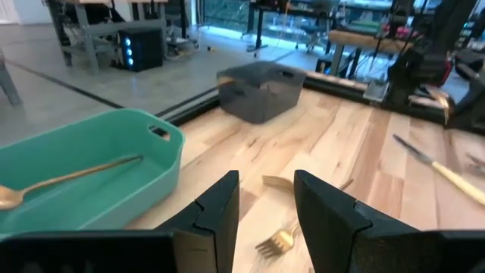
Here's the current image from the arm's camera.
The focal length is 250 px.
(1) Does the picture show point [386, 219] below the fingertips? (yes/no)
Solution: Yes.
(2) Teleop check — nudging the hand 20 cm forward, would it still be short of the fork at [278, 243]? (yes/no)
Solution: no
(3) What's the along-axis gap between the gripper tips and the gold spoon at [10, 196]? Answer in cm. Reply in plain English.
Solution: That'd be 9.8 cm.
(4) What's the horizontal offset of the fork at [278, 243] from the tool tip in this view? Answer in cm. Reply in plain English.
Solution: My estimate is 2.8 cm right.
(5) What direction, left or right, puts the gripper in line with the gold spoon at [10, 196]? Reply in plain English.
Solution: For the gold spoon at [10, 196], it's left.
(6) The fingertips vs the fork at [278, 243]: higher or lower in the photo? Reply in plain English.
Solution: The fingertips are higher in the photo.
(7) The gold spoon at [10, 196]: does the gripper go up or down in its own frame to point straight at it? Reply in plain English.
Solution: Move down.
